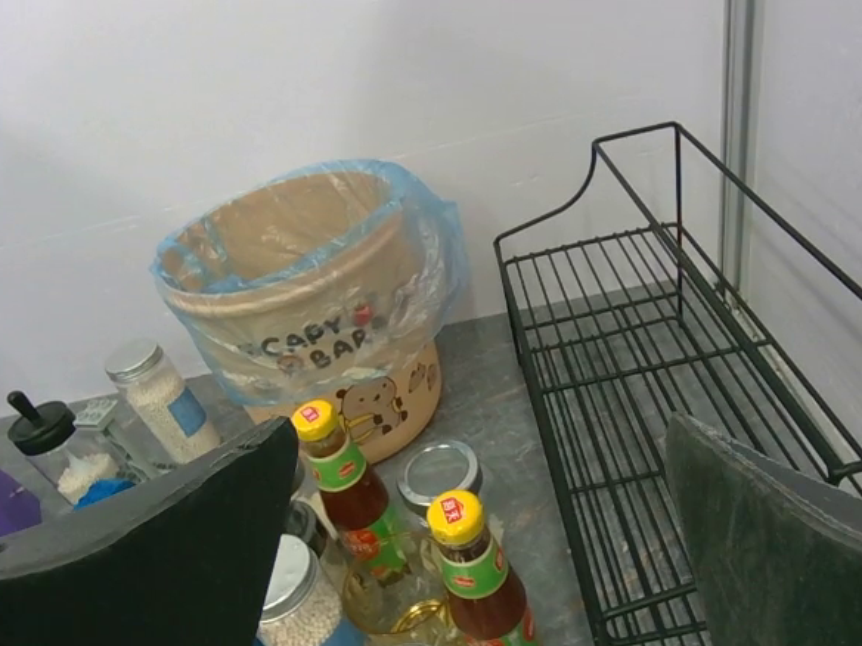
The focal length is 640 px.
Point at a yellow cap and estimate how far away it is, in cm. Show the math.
Pixel: (453, 515)
Endpoints: (427, 517), (483, 517)
Apparent span = 483 - 427 = 56 px
Real span ≈ 3.3 cm
Distance from the camera = focal length · real span / apparent span = 640 · 3.3 / 56 = 37.7 cm
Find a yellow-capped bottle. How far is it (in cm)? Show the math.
Pixel: (489, 608)
Endpoints: (449, 599), (520, 579)
Apparent span = √((520 - 449)² + (599 - 579)²) = 74 px
Real span ≈ 4.8 cm
Distance from the camera = focal length · real span / apparent span = 640 · 4.8 / 74 = 41.5 cm
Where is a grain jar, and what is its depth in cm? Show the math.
Pixel: (145, 376)
Endpoints: (141, 416), (185, 384)
Apparent span = √((185 - 141)² + (416 - 384)²) = 54 px
Real span ≈ 5.5 cm
Distance from the camera = focal length · real span / apparent span = 640 · 5.5 / 54 = 65.2 cm
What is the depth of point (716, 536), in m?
0.117
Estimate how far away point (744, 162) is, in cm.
72.4
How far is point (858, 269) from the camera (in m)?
0.546
